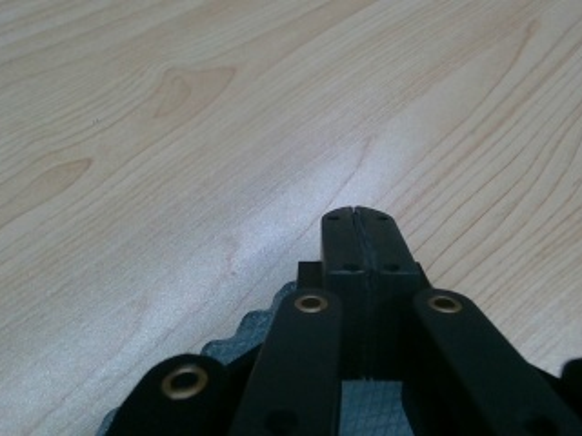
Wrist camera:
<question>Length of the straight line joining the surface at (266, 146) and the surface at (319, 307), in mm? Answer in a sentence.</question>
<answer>The Euclidean distance from the surface at (266, 146) to the surface at (319, 307) measures 91 mm.</answer>
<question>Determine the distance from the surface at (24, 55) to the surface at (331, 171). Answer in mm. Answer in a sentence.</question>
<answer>A string stretched from the surface at (24, 55) to the surface at (331, 171) would measure 137 mm.</answer>
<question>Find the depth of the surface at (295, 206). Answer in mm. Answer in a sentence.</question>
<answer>The camera is separated from the surface at (295, 206) by 139 mm.</answer>
